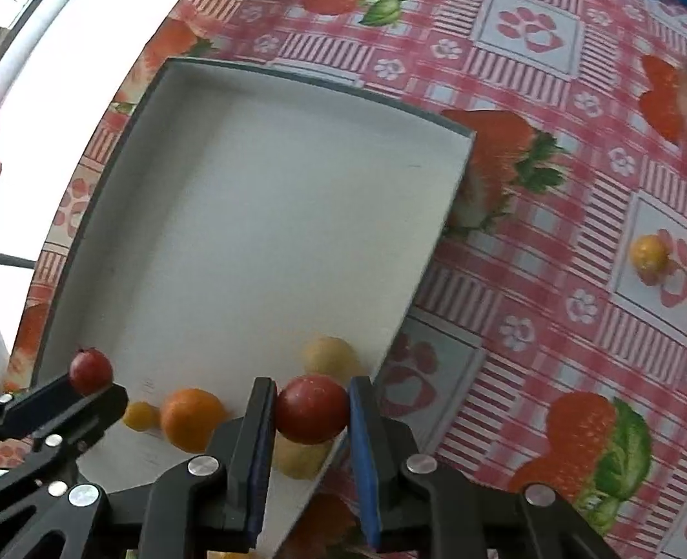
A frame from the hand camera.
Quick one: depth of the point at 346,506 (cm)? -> I'd say 20 cm.
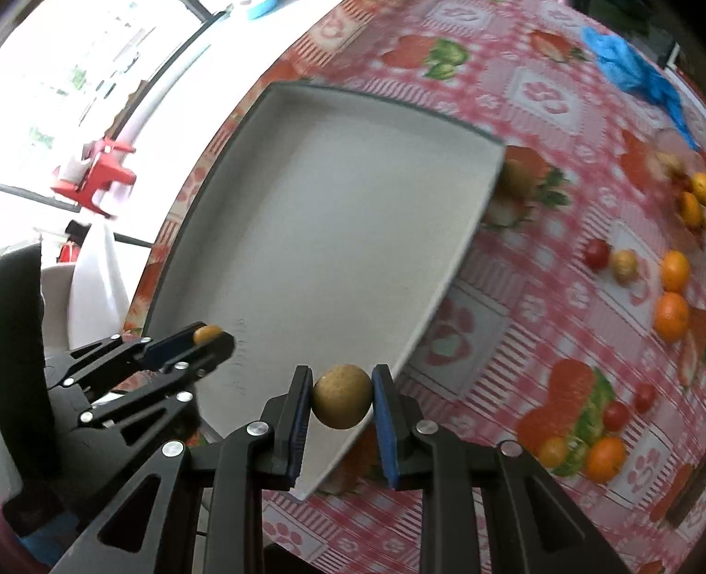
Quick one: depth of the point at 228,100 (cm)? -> I'd say 110 cm.
